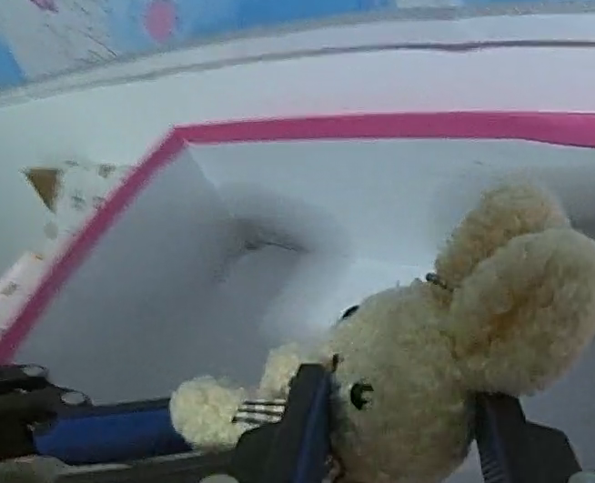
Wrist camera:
Which is more close to camera, point column 43, row 293 or point column 153, row 276?
point column 43, row 293
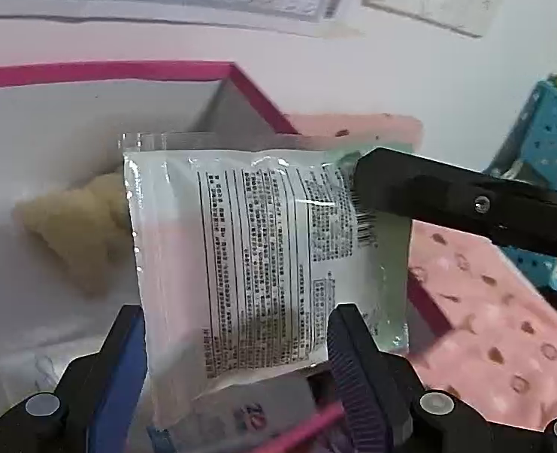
Which is more close to camera, point column 49, row 253 or point column 145, row 364?
point column 145, row 364
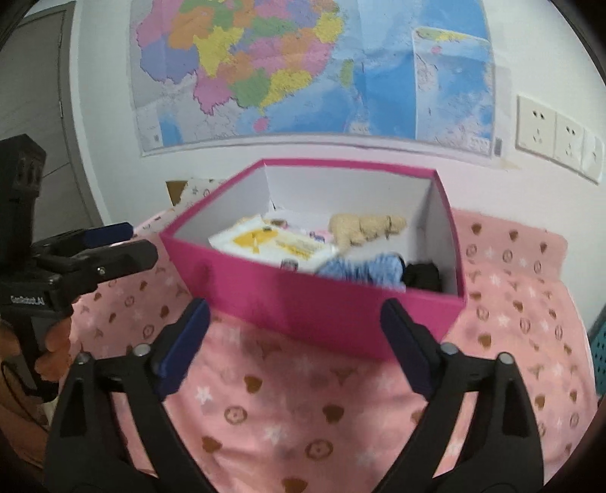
Which is more close to camera, point column 252, row 149 or point column 483, row 266?
point column 483, row 266
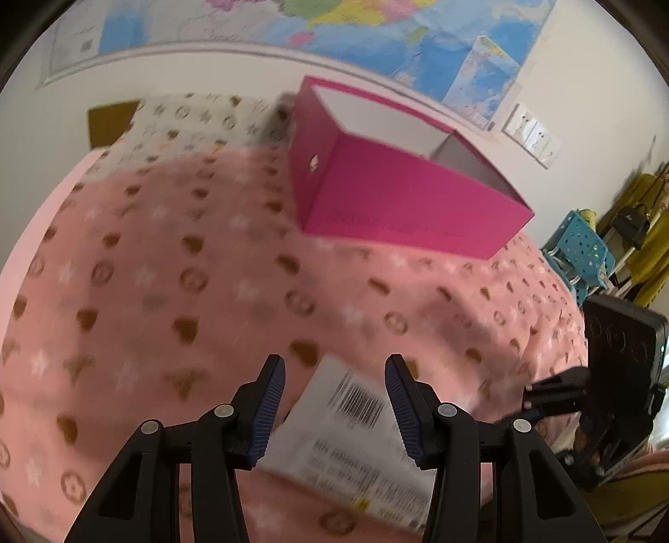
Which is more close to camera, point column 124, row 258 or point column 428, row 167?
point column 124, row 258
